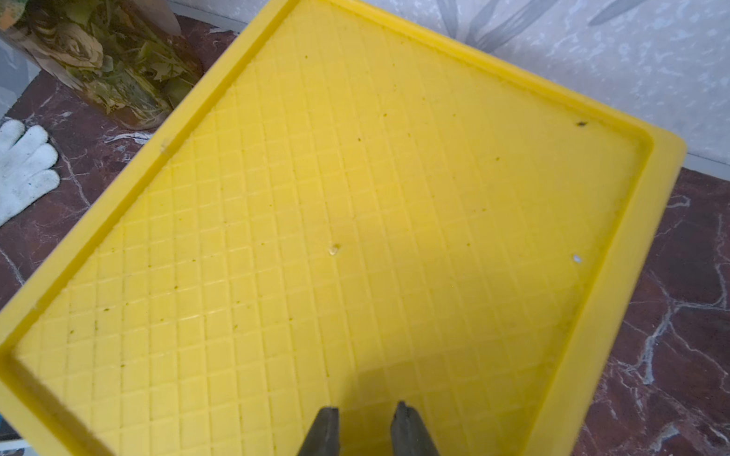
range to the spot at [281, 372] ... 10 centimeters
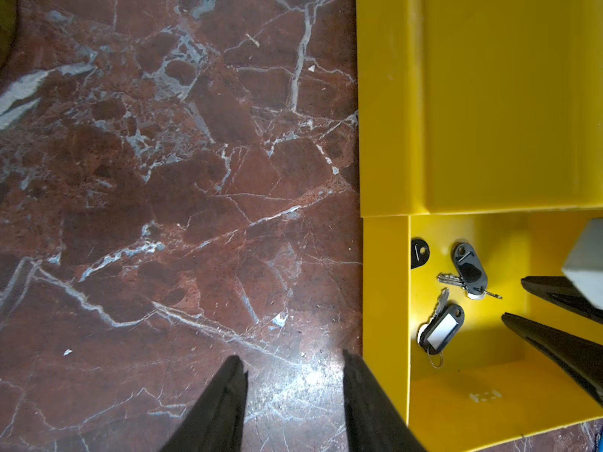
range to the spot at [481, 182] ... 11 centimeters
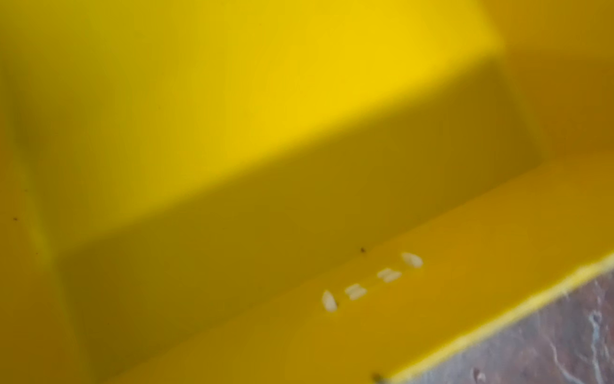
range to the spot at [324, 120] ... 11 centimeters
